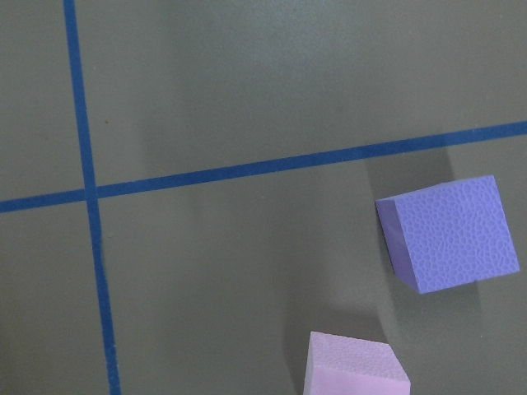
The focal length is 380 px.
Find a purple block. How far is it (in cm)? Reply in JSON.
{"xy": [449, 234], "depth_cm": 22.9}
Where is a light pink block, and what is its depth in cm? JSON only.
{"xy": [353, 366], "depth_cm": 24.2}
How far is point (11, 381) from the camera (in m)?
0.32
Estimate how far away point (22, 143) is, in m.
0.32
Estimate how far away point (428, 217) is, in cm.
23.1
